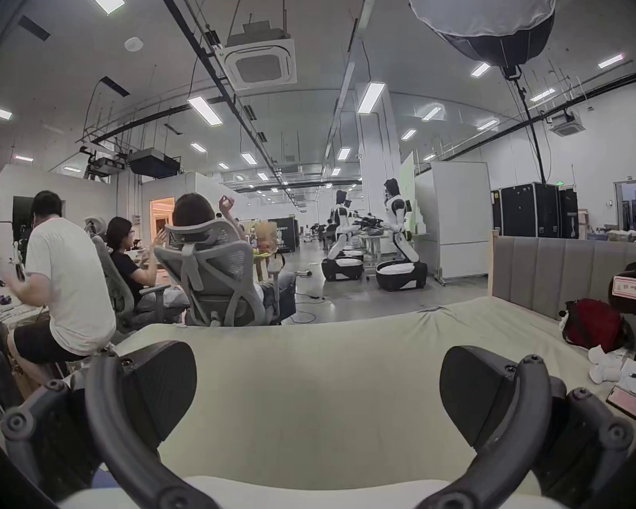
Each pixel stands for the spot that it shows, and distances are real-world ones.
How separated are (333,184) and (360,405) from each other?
289.75 inches

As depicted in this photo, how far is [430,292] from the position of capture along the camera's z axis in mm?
2686

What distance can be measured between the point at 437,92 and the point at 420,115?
0.967m

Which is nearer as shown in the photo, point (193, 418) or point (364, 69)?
point (193, 418)

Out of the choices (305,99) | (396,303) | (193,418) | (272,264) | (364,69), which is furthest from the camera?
(305,99)

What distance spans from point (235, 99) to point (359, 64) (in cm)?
315.5

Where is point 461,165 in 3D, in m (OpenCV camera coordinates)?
(2.111, -1.271, 2.648)

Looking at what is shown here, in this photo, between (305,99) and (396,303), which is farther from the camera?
(305,99)

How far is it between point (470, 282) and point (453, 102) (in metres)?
6.564

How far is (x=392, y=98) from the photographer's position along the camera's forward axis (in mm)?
5515

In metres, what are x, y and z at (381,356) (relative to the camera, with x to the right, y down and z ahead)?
(0.219, 0.361, 0.715)

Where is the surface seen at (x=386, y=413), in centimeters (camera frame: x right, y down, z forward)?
(16.7, 39.7, 44.8)

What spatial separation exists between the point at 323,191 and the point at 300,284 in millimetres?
4450

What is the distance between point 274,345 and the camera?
0.861 m

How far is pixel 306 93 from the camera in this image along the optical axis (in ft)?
17.556

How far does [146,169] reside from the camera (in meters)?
5.013

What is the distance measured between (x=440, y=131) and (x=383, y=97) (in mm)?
2550

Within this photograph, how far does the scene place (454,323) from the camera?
85.1 centimetres

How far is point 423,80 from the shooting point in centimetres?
451.3

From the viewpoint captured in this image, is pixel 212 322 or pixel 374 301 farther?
pixel 374 301

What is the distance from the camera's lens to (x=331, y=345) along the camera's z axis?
83.7cm

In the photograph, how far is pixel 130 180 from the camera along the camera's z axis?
5.253 metres

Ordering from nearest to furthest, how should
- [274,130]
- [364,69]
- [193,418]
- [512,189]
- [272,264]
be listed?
[193,418] < [272,264] < [512,189] < [364,69] < [274,130]
